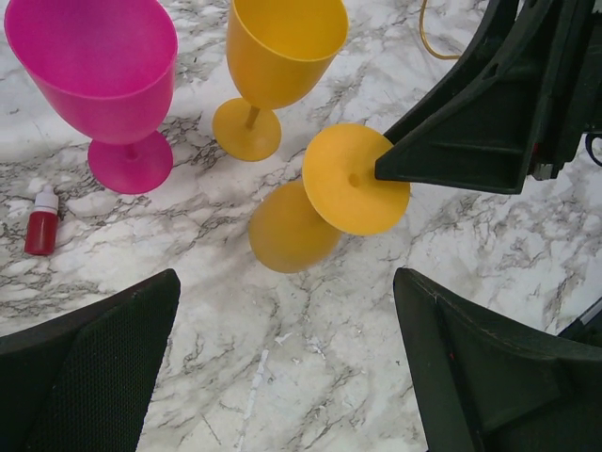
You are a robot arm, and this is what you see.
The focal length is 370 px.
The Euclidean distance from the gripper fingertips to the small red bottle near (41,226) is 257 millimeters.
